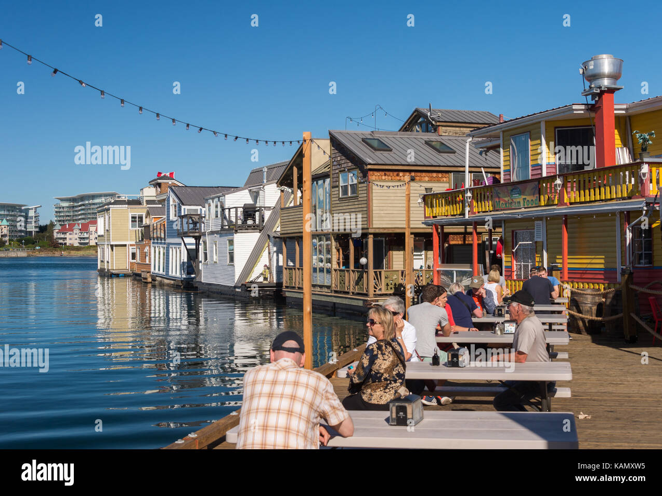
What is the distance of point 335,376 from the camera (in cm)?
1241

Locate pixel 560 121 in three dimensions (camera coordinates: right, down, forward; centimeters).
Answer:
(819, -453, 2388)

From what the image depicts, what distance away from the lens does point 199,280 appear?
196 feet

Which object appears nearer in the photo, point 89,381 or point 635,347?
point 635,347

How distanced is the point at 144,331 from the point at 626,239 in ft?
68.3

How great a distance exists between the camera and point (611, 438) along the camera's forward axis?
7.70 m

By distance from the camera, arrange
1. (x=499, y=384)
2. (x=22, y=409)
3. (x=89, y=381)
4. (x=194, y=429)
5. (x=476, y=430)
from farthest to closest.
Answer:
(x=89, y=381) > (x=22, y=409) > (x=194, y=429) > (x=499, y=384) > (x=476, y=430)

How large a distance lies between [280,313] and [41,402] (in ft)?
72.6

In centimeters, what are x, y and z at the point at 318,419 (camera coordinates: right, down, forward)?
(-9, 129, 505)

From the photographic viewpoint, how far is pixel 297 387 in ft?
16.2

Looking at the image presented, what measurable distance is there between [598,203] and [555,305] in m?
4.35

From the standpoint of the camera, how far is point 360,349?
1471 cm

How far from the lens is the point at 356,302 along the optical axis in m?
33.5

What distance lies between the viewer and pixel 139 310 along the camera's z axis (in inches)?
1603

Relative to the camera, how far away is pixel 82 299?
4944cm

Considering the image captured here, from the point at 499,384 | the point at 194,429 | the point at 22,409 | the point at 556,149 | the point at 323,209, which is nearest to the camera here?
the point at 499,384

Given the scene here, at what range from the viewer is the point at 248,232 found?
4983 cm

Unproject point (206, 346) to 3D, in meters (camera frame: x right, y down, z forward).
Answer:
(-4.79, 3.79, 25.83)

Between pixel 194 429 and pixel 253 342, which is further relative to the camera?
pixel 253 342

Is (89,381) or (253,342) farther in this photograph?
(253,342)

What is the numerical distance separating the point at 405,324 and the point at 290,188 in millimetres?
37150

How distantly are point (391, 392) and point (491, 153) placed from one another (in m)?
33.4

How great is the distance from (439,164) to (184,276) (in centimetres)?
3633
